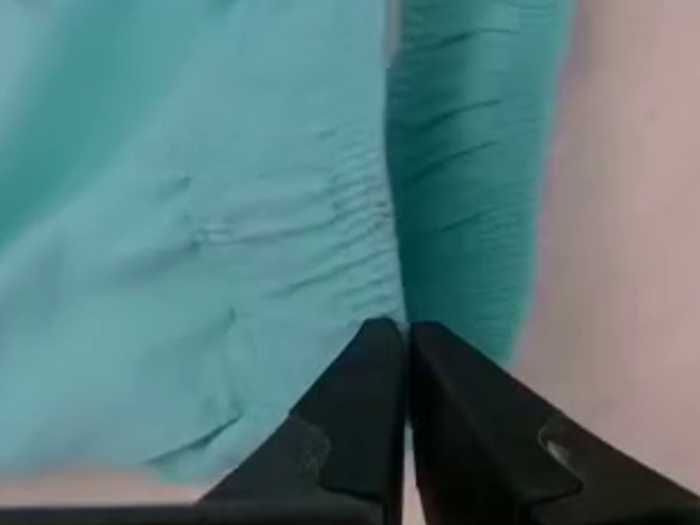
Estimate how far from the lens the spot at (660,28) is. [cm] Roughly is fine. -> 21 centimetres.
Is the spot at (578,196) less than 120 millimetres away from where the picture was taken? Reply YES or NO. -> NO.
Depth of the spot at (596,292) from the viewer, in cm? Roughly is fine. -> 22 centimetres.
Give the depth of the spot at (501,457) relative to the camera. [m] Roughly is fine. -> 0.07 metres.
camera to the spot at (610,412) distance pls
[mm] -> 214 millimetres.
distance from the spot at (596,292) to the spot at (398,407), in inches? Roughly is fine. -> 6 inches.
